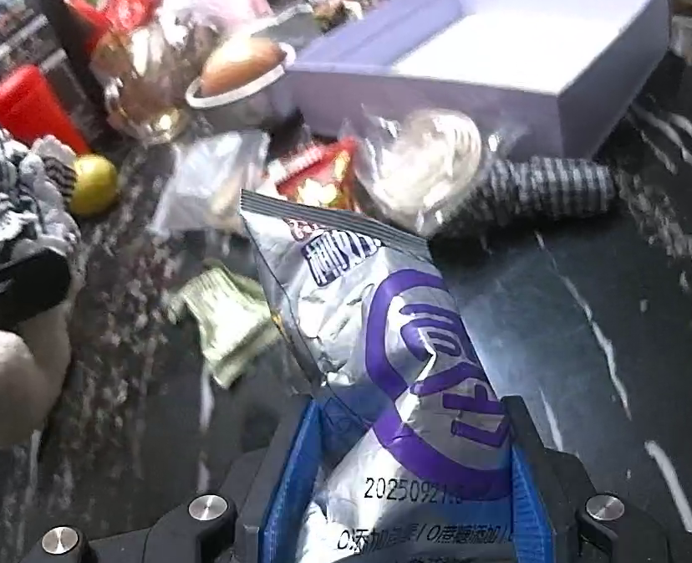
Operator: How far away from the viewer does the spot at pixel (19, 168) sit, in inches?
Robot: About 6.3 inches.
Operator: how far the spot at pixel (533, 467) from the spot at pixel (594, 180)
Report lengths in inches.
Robot: About 7.1 inches.
Operator: I'm wondering how far the spot at pixel (617, 540) is from the spot at pixel (19, 168). Report lengths in inches.
Robot: About 8.1 inches.
Operator: What distance separates the spot at pixel (594, 180) from the camera, in inches?
Robot: About 8.8 inches.
Operator: The spot at pixel (478, 10) and the spot at pixel (550, 111): which of them is farther from the lens?
Robot: The spot at pixel (478, 10).
Operator: Depth to the spot at pixel (617, 540), please. Report lengths in inches.
Robot: About 2.5 inches.
